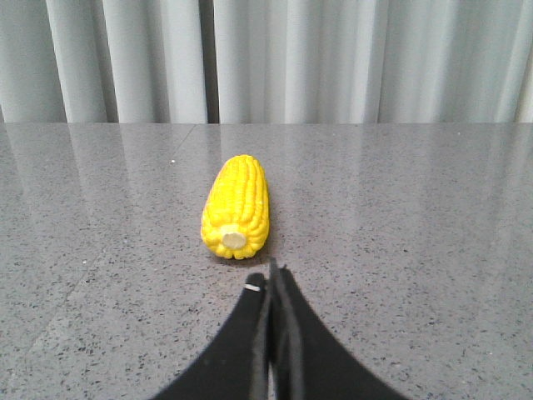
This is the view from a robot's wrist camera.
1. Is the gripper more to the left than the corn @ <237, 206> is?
no
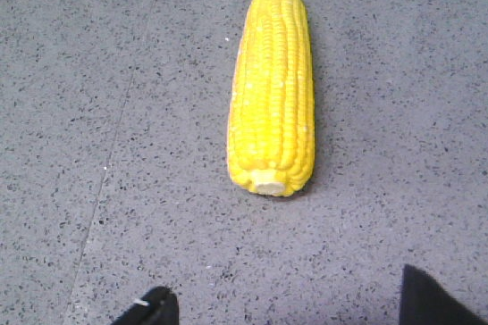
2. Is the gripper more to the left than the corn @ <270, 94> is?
no
